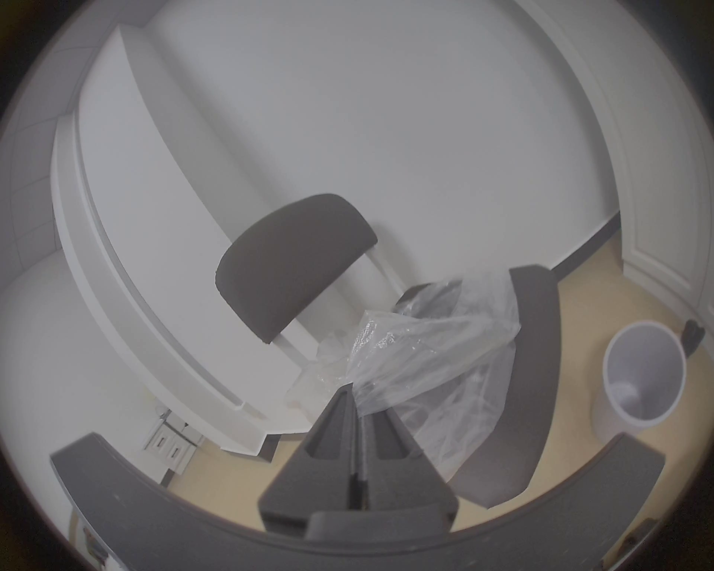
Weighing point <235, 422> against point <383, 223> for camera distance, the nearer is point <383, 223>.
A straight line from point <458, 139> to point <383, 223> would be 37 cm long.
As far as I can tell, point <196, 387> is 68 cm from the camera.
The photo places point <458, 139> at a depth of 46 cm.
The camera depth at point <267, 239> is 37 cm.
